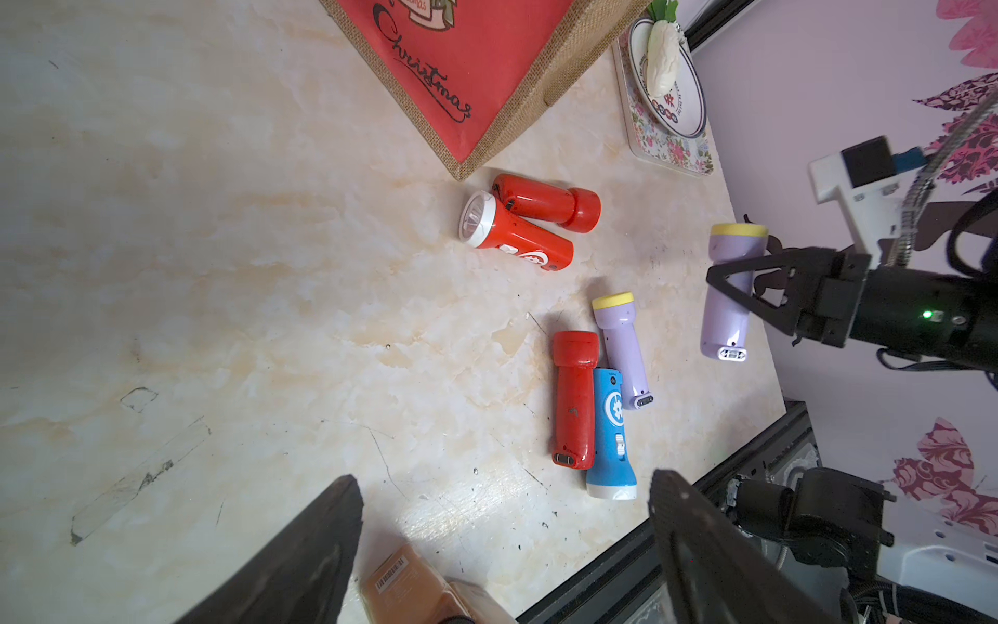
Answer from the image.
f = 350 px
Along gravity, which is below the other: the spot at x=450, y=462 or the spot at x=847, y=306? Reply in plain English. The spot at x=450, y=462 is lower.
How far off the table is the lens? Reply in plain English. The camera is at 28.8 cm.
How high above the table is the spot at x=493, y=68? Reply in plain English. Its height is 10.1 cm.
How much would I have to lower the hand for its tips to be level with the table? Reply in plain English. The drop is 19.9 cm.
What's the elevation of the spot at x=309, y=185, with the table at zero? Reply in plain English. Its height is 0.0 cm.
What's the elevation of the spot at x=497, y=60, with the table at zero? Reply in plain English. It's 10.6 cm up.
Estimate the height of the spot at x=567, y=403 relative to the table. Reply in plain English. It's 2.4 cm up.
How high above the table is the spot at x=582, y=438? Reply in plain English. Its height is 3.3 cm.
